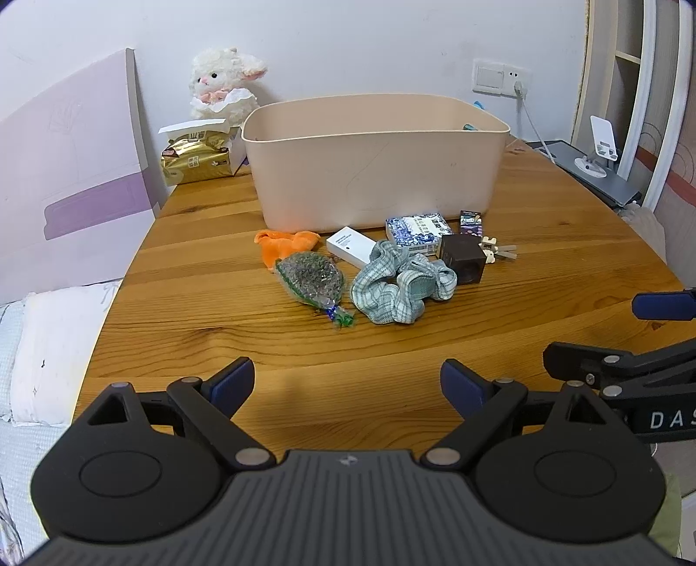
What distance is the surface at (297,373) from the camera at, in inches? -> 9.3 inches
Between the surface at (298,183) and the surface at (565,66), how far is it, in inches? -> 35.7 inches
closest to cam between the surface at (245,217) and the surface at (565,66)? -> The surface at (245,217)
